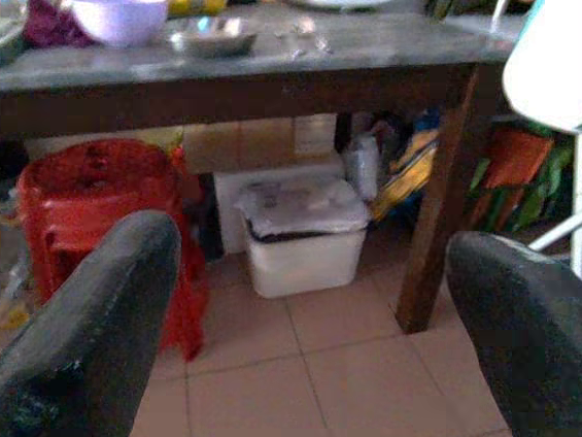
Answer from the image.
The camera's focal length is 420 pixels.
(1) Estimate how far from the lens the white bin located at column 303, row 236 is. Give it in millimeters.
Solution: It's about 1060 mm away.
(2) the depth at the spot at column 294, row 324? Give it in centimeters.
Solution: Depth: 107.7 cm.
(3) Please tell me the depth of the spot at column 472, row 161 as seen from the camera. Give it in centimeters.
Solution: Roughly 77.3 cm from the viewpoint.
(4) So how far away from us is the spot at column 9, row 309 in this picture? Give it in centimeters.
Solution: Approximately 105.3 cm.
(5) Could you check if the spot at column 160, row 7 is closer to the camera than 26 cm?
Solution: No
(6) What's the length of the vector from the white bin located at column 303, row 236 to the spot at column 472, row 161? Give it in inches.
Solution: 17.6 in or so.
